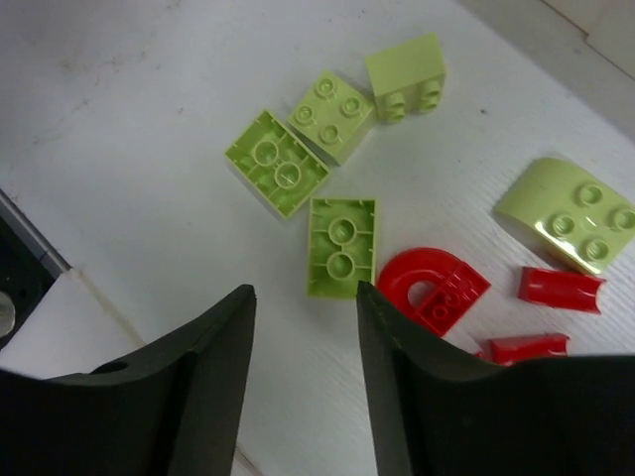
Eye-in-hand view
Say the depth of the spot at pixel (50, 91). Use centimetres. Just the number. 24.3
Please tell me the depth of the spot at pixel (514, 177) as seen from the camera. Use centimetres. Just the number. 18.4
What is the distance between the camera and the spot at pixel (376, 15) in centimetres? Just the number. 20.1
Along the viewing direction, how far away is the spot at pixel (63, 131) in centimetres? Just the number. 24.0
So how far away from us is the spot at pixel (255, 382) in this picture in centimetres? Just the number. 20.9
Looking at this photo, what's the depth of the spot at pixel (535, 106) in centimetres? Just the number. 18.3
Is distance camera to the spot at pixel (39, 325) smaller than 55 cm? True or false? True
distance the spot at pixel (376, 15) and the spot at pixel (514, 177)
Use centimetres. Just the number. 10.8
